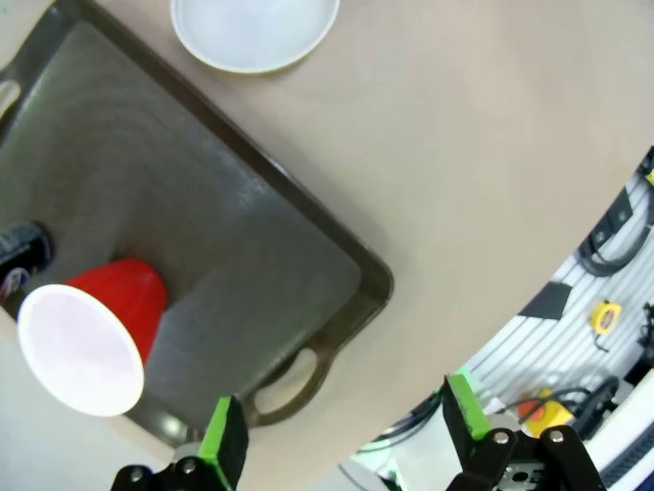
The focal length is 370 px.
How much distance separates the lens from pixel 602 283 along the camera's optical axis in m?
0.512

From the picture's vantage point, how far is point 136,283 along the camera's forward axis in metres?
0.247

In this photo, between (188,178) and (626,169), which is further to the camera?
(626,169)

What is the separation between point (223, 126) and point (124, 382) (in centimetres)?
20.3

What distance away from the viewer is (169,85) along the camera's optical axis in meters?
0.248

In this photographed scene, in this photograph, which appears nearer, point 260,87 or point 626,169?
point 260,87

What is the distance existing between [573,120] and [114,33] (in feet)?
1.360

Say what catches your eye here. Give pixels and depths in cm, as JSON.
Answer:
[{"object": "black can", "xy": [20, 254], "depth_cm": 22.6}, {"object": "cup", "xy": [92, 332], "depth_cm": 25.9}, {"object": "tray", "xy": [235, 235], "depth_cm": 29.1}]

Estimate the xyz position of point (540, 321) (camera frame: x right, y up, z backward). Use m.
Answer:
(0.338, -0.112, -0.514)

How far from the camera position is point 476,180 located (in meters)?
0.297

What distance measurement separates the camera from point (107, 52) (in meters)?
0.235

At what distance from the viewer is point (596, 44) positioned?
0.265m

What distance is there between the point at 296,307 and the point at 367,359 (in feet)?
0.283

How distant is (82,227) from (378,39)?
293mm

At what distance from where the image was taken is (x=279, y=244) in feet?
0.974

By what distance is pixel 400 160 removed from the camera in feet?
0.941

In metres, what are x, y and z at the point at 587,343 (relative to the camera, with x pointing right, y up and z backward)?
(0.474, -0.167, -0.544)
